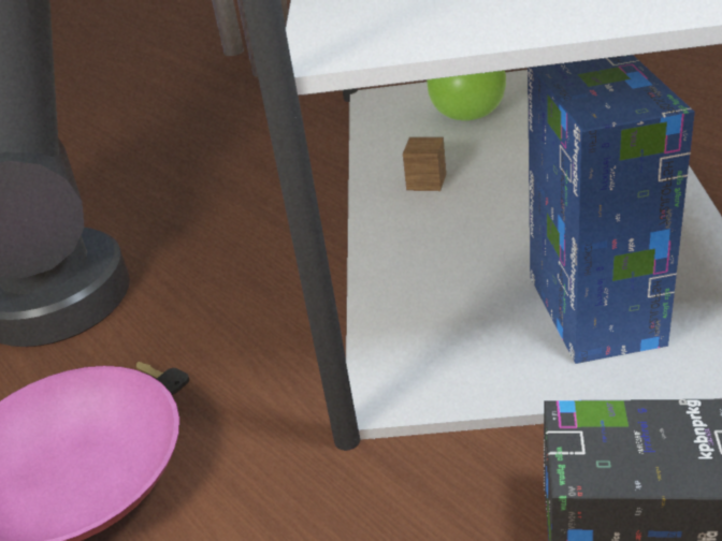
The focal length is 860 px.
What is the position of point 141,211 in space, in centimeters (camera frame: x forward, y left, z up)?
(81.3, 20.8, 5.6)

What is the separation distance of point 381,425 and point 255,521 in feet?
0.320

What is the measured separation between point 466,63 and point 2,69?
0.336 metres

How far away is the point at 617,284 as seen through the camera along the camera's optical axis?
529mm

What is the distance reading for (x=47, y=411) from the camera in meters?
0.578

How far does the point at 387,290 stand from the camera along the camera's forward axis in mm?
653

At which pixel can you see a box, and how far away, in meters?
[606,202], 0.493 meters

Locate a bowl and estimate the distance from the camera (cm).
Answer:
(60,457), 56.0 cm

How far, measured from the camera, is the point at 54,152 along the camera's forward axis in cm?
63.1

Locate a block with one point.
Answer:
(424, 163)

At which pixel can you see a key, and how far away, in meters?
(167, 378), 0.611 meters

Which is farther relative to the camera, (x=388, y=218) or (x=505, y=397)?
(x=388, y=218)

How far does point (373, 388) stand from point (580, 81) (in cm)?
23.3

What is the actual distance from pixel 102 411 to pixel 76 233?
0.455ft

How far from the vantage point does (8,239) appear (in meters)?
0.615

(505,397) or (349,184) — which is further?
(349,184)

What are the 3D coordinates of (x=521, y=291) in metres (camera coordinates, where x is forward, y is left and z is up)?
(0.632, -0.118, -0.015)

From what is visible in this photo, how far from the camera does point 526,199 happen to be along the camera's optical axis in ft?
2.398

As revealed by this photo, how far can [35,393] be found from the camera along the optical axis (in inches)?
22.74

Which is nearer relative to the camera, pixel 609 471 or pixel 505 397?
pixel 609 471

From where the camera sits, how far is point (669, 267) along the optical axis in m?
0.527
